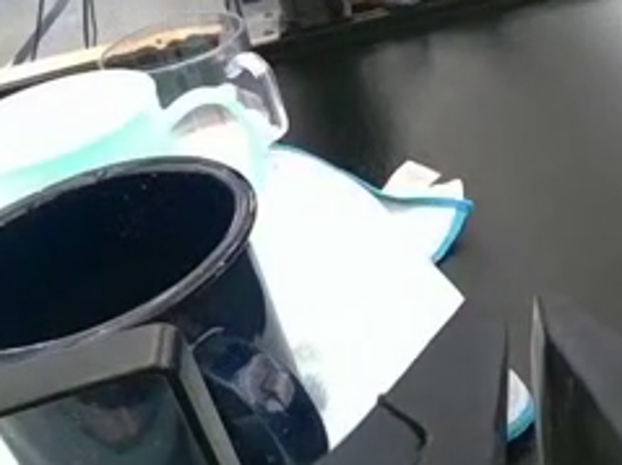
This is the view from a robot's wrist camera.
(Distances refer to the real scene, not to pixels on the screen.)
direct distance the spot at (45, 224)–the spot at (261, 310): 3.6 inches.
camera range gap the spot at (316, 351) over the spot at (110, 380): 8.1 inches.
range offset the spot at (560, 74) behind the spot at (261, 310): 12.8 inches.
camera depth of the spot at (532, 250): 16.5 inches.
